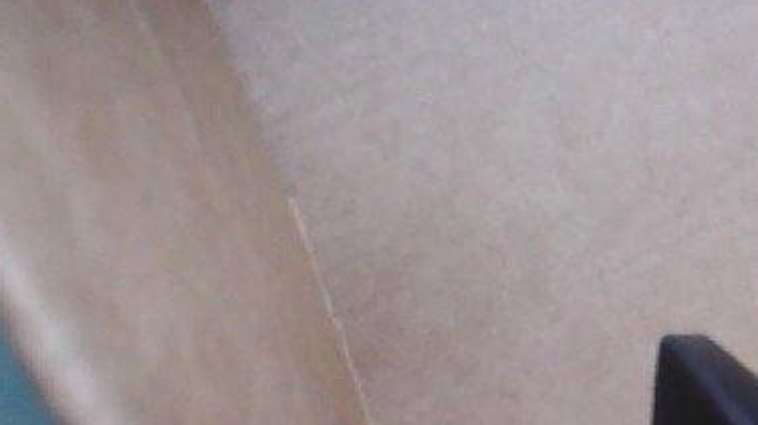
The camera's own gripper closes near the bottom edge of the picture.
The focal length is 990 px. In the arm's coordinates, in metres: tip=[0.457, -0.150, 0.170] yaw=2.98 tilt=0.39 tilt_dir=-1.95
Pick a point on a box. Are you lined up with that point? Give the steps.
Box: pixel (343, 79)
Spot straight below the gripper: (395, 317)
Error right in the picture ≈ -0.009 m
Error up in the picture ≈ 0.048 m
Picture right, in the arm's axes = (cos(yaw), sin(yaw)) = (cos(2.98), sin(2.98)) = (-0.987, 0.161)
Picture up, in the arm's axes = (-sin(yaw), cos(yaw)) = (-0.161, -0.987)
Move = error right * picture right + error up * picture up = -0.009 * (-0.987, 0.161) + 0.048 * (-0.161, -0.987) = (0.001, -0.049) m
New position = tip + move = (0.457, -0.150) + (0.001, -0.049) = (0.458, -0.199) m
Length of the move = sqrt(0.001^2 + (-0.049)^2) = 0.049 m
Lined up (within 0.02 m)? 0.049 >= 0.02, so no
